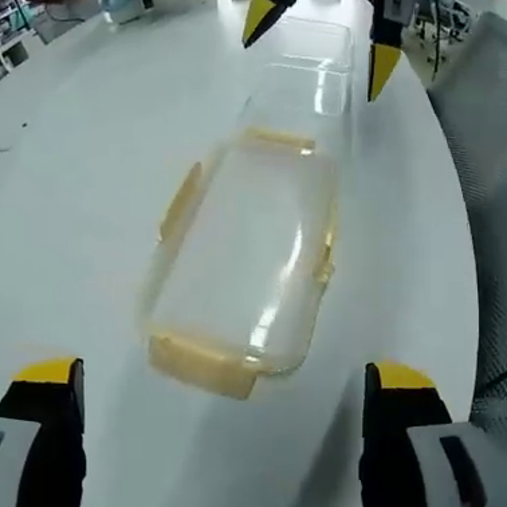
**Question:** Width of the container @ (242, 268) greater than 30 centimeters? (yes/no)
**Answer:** no

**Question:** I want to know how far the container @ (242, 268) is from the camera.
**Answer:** roughly 18.3 centimeters

